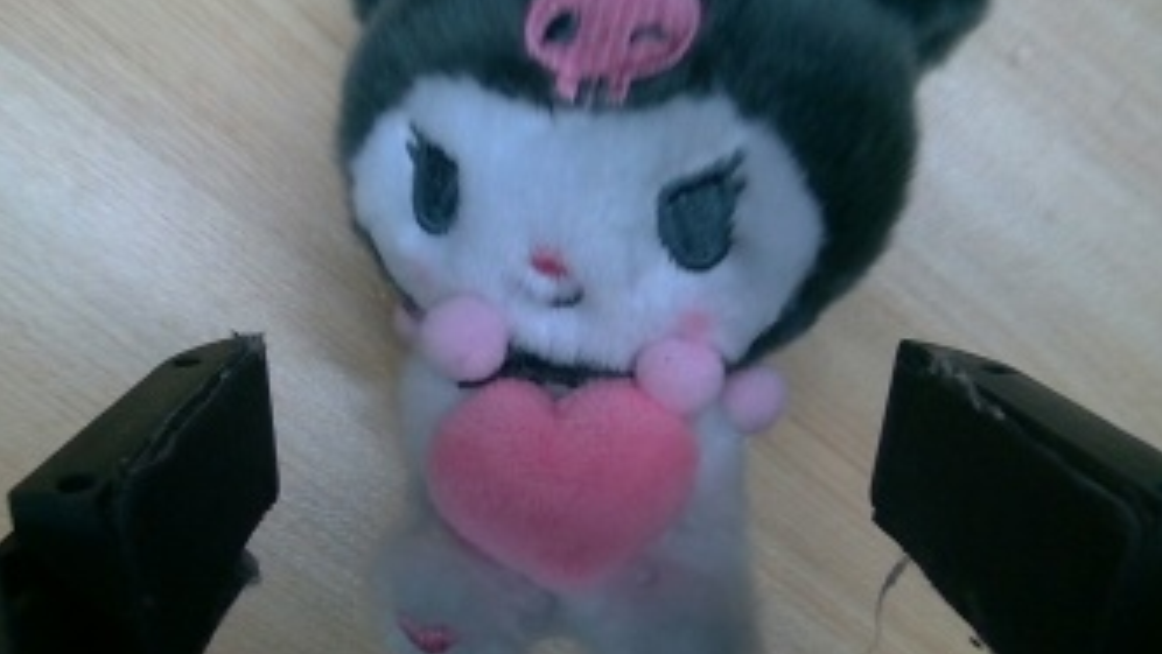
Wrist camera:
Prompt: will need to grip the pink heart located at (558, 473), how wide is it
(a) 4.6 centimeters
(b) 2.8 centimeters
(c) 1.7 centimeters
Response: b

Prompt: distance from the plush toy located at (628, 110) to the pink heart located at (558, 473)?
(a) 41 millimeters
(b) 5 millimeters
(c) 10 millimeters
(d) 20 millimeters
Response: a

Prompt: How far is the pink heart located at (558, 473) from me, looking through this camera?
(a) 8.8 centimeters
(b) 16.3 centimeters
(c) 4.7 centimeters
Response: a

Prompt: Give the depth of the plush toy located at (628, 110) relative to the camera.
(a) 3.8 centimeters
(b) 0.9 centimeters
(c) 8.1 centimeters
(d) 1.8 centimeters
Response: c

